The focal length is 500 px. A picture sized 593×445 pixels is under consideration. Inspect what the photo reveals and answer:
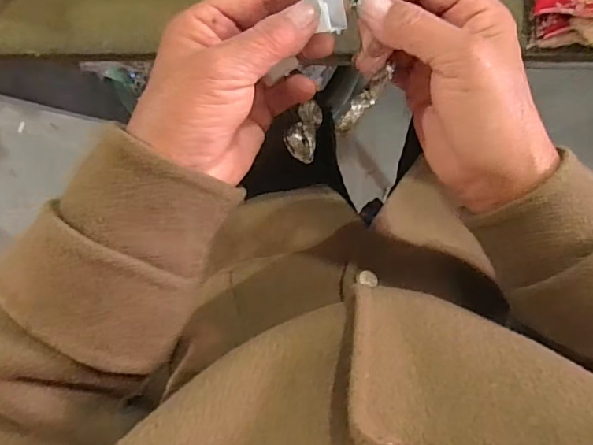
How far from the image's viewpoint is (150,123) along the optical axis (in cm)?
23.8

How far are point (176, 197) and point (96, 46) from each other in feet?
0.534

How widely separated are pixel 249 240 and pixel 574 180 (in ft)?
0.972

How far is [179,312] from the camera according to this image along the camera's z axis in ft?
0.882

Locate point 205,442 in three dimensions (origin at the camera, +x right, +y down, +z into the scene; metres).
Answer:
(-0.034, 0.085, 0.206)

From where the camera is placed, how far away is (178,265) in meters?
0.264

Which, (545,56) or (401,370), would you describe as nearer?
(401,370)

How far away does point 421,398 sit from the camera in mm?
212

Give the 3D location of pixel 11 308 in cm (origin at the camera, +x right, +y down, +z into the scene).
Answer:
(-13.1, 3.9, 25.1)

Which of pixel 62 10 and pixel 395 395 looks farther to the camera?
pixel 62 10

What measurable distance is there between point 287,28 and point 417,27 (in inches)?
2.48

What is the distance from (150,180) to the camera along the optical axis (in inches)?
9.25

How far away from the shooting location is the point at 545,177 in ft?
0.732

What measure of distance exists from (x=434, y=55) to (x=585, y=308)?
0.489 ft

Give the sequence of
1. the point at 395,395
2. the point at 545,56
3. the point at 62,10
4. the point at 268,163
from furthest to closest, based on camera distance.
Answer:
the point at 268,163, the point at 62,10, the point at 545,56, the point at 395,395

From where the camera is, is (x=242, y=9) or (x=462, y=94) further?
(x=242, y=9)

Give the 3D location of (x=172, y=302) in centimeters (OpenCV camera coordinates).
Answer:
(-6.1, 3.9, 26.0)

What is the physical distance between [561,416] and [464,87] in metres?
0.143

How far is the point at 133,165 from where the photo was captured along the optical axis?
234 millimetres

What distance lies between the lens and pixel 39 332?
0.804 feet

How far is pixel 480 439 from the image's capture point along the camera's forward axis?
0.631 ft

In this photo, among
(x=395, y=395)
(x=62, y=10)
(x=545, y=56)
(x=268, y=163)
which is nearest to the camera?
(x=395, y=395)

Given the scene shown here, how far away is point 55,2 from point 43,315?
0.214 meters
